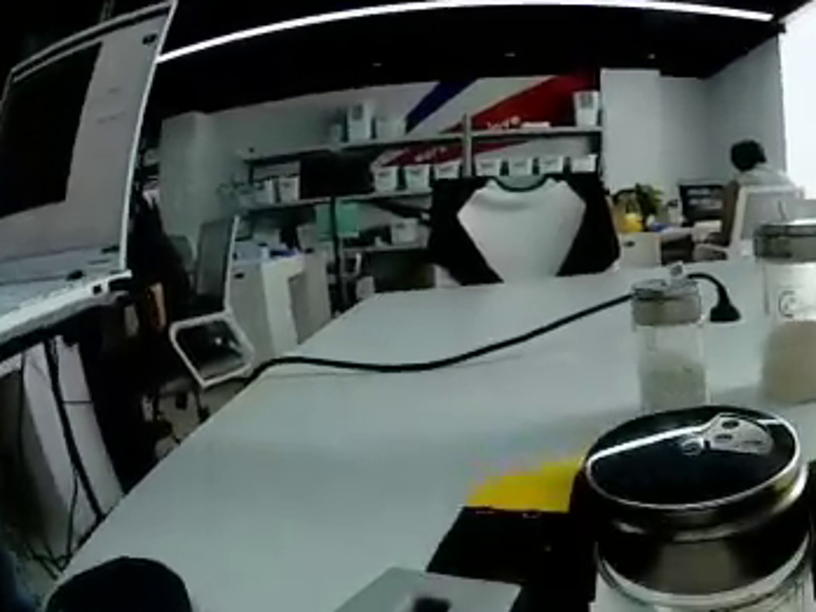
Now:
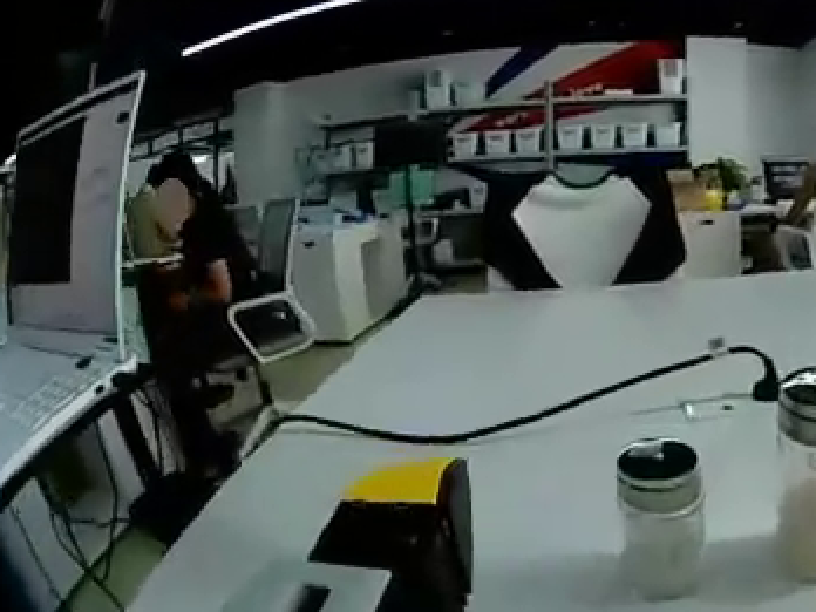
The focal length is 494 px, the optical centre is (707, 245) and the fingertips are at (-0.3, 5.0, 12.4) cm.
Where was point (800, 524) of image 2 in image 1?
[782, 361]
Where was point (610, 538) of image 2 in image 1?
[616, 402]
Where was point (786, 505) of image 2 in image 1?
[768, 347]
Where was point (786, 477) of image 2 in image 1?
[765, 327]
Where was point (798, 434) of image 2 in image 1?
[773, 252]
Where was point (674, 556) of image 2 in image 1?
[688, 379]
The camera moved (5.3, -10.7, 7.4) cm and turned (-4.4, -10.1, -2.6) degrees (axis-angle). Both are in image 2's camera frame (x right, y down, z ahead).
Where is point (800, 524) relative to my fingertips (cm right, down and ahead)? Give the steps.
In image 1: (782, 361)
Lens distortion: too large to triangulate
Estimated depth ≈ 23.2 cm
Right of the camera ≈ 5.0 cm
Down from the camera ≈ 15.0 cm
From the fingertips = (right, down, depth) - fingertips = (5.0, 15.0, 23.2) - (-0.3, 5.0, 12.4) = (5.3, 10.0, 10.8) cm
Is that point where the fingertips would close? no
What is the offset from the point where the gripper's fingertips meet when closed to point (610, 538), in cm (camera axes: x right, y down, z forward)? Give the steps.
In image 1: (616, 402)
Lens distortion: too large to triangulate
Estimated depth ≈ 27.7 cm
Right of the camera ≈ -6.3 cm
Down from the camera ≈ 19.1 cm
From the fingertips = (right, down, depth) - fingertips = (-6.3, 19.1, 27.7) - (-0.3, 5.0, 12.4) = (-6.0, 14.1, 15.3) cm
Is that point where the fingertips would close? no
